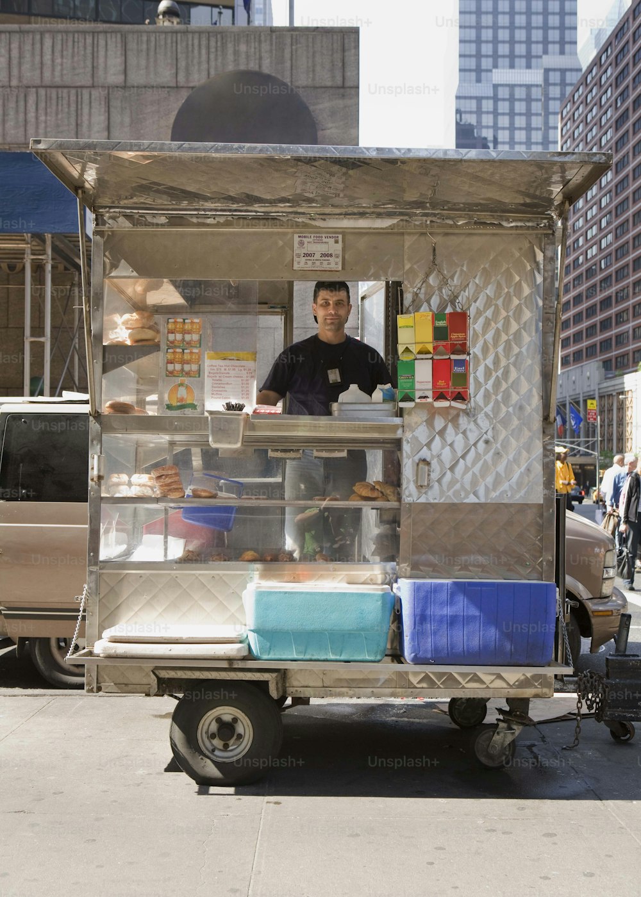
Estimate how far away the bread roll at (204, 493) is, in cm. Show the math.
Edge pixels: (190, 492), (217, 494)
True span: about 16.4 cm
Span in the image = sqrt((217 - 190)^2 + (494 - 492)^2) = 27 px
Focal length: about 860 px
Depth = focal length * true span / span in the image = 860 * 16.4 / 27 = 522.4 cm
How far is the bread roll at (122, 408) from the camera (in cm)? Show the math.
Edge pixels: (104, 407), (135, 408)
True span: about 18.4 cm
Span in the image = sqrt((135 - 104)^2 + (408 - 407)^2) = 31 px
Depth = focal length * true span / span in the image = 860 * 18.4 / 31 = 510.5 cm
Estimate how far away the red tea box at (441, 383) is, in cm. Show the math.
Edge pixels: (441, 358), (441, 403)
True span: about 26.2 cm
Span in the image = 403 - 358 = 45 px
Depth = focal length * true span / span in the image = 860 * 26.2 / 45 = 500.7 cm
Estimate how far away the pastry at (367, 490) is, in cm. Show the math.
Edge pixels: (353, 486), (381, 495)
True span: about 18.0 cm
Span in the image = sqrt((381 - 353)^2 + (495 - 486)^2) = 29 px
Depth = focal length * true span / span in the image = 860 * 18.0 / 29 = 533.8 cm
